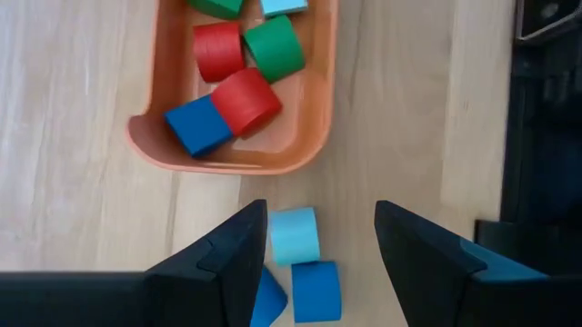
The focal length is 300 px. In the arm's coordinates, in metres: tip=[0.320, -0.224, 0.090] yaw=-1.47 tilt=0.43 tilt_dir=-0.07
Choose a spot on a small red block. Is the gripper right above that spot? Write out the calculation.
Small red block: pixel (245, 100)
Spot straight below the gripper: (298, 203)
Gap right in the picture ≈ -0.034 m
Gap up in the picture ≈ 0.063 m
Picture right, in the arm's axes = (cos(yaw), sin(yaw)) = (cos(-1.47), sin(-1.47)) = (0.101, -0.995)
Picture up, in the arm's axes = (-sin(yaw), cos(yaw)) = (0.995, 0.101)
Move = gap right × picture right + gap up × picture up = -0.034 × (0.101, -0.995) + 0.063 × (0.995, 0.101) = (0.059, 0.040) m
New position = tip + move = (0.320, -0.224) + (0.059, 0.040) = (0.379, -0.184) m
Distance to move = √(0.059² + 0.040²) = 0.071 m
Lined up (within 0.02 m)? 0.071 ≥ 0.02, so no
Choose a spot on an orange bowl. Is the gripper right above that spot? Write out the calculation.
Orange bowl: pixel (274, 151)
Spot straight below the gripper: (298, 203)
Gap right in the picture ≈ -0.016 m
Gap up in the picture ≈ 0.036 m
Picture right, in the arm's axes = (cos(yaw), sin(yaw)) = (cos(-1.47), sin(-1.47)) = (0.101, -0.995)
Picture up, in the arm's axes = (-sin(yaw), cos(yaw)) = (0.995, 0.101)
Move = gap right × picture right + gap up × picture up = -0.016 × (0.101, -0.995) + 0.036 × (0.995, 0.101) = (0.034, 0.020) m
New position = tip + move = (0.320, -0.224) + (0.034, 0.020) = (0.354, -0.204) m
Distance to move = √(0.034² + 0.020²) = 0.039 m
Lined up (within 0.02 m)? 0.039 ≥ 0.02, so no
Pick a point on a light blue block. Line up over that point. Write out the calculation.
Light blue block: pixel (292, 222)
Spot straight below the gripper: (298, 203)
Gap right in the picture ≈ -0.005 m
Gap up in the picture ≈ -0.012 m
Picture right, in the arm's axes = (cos(yaw), sin(yaw)) = (cos(-1.47), sin(-1.47)) = (0.101, -0.995)
Picture up, in the arm's axes = (-sin(yaw), cos(yaw)) = (0.995, 0.101)
Move = gap right × picture right + gap up × picture up = -0.005 × (0.101, -0.995) + (-0.012) × (0.995, 0.101) = (-0.012, 0.004) m
New position = tip + move = (0.320, -0.224) + (-0.012, 0.004) = (0.308, -0.220) m
Distance to move = √((-0.012)² + 0.004²) = 0.013 m
Already lined up (within 0.02 m)? 0.013 < 0.02, so yes
